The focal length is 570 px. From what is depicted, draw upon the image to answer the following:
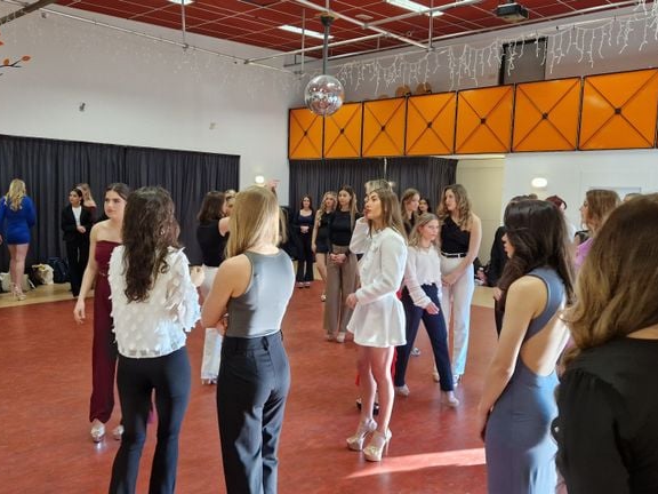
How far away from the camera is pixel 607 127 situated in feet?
28.2

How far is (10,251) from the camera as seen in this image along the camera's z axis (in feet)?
24.3

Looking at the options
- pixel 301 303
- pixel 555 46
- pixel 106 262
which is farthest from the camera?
pixel 555 46

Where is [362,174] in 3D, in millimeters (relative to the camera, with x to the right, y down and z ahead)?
(689, -1500, 11808)

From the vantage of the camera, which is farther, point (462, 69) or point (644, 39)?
point (462, 69)

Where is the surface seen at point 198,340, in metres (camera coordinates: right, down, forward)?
(-1.34, 0.95, 5.74)

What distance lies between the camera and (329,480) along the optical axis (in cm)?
300

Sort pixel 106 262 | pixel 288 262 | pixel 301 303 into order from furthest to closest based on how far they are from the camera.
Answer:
pixel 301 303 > pixel 106 262 > pixel 288 262

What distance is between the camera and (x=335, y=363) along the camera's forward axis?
512cm

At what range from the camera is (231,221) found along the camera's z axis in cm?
227

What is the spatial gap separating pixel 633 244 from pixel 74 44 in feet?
32.4

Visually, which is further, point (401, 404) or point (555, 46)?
point (555, 46)

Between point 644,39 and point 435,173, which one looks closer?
point 644,39

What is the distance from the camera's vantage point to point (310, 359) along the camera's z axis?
5.21 m

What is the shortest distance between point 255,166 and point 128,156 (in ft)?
9.43

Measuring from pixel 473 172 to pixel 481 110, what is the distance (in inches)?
82.9

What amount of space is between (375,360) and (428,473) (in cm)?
67

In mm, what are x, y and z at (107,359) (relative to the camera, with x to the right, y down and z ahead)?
(-1272, 647, 3209)

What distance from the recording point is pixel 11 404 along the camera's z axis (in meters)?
3.85

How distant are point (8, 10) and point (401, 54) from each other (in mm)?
6620

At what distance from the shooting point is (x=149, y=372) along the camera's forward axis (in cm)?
227

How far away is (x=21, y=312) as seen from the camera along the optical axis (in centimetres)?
662

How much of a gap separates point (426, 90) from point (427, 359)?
259 inches
